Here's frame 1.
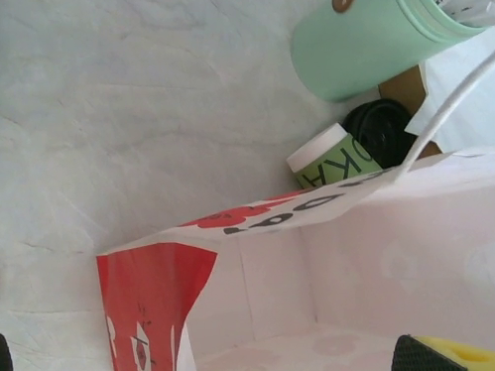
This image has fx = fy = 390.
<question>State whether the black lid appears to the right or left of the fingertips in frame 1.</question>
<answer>right</answer>
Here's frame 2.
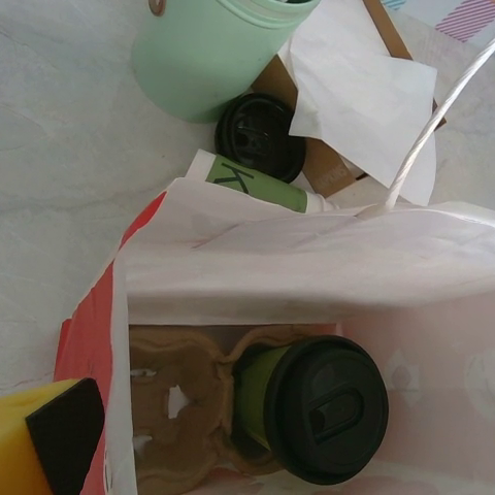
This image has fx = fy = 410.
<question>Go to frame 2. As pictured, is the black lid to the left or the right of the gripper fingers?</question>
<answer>right</answer>
